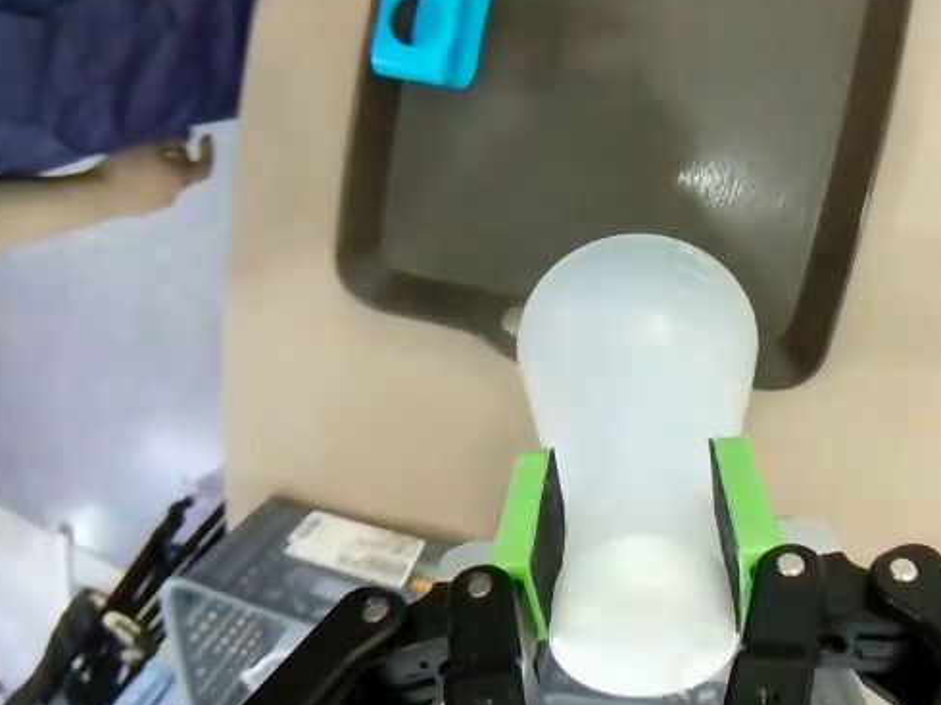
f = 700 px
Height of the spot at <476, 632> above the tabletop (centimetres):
32.2
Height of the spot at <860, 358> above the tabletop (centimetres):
0.0
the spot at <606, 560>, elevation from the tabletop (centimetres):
28.8
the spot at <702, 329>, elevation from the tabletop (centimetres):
20.7
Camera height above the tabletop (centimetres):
39.6
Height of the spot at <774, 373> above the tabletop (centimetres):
2.3
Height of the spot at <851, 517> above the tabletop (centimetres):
0.0
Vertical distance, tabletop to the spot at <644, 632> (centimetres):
29.5
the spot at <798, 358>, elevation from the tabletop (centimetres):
2.2
